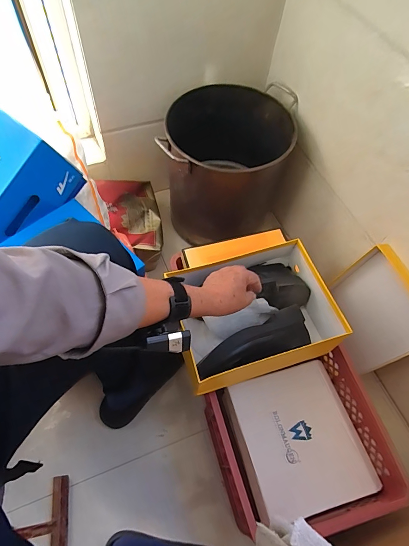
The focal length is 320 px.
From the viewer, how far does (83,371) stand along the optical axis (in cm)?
43.9

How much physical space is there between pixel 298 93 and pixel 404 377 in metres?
0.760

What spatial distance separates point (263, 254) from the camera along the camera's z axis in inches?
27.13

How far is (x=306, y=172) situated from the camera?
950 millimetres

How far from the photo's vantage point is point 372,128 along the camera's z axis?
72.5 centimetres

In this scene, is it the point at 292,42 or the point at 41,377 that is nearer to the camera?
the point at 41,377

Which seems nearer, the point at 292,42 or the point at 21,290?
the point at 21,290

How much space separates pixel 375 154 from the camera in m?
0.730

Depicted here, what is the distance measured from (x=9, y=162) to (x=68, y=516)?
729mm

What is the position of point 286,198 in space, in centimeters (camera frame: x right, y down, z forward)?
(24.6, -21.5, 102.2)

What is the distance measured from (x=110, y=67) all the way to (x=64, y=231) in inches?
24.87

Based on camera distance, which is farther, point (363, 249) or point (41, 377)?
point (363, 249)

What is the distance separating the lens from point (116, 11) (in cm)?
77.1

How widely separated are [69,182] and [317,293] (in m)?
0.557

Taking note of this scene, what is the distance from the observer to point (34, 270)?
269mm

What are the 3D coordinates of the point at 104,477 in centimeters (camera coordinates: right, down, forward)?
(-23.0, 47.2, 67.2)

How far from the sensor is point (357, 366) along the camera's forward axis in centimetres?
78.6

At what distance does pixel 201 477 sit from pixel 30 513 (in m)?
0.640

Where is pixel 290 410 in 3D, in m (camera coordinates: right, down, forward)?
(0.188, 0.307, 0.683)

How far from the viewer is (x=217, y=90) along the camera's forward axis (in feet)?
3.105

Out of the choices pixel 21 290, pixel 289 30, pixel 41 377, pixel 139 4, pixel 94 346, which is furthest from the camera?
pixel 289 30

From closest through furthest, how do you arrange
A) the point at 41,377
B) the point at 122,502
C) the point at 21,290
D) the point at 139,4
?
the point at 21,290 → the point at 41,377 → the point at 122,502 → the point at 139,4

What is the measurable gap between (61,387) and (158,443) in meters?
0.393
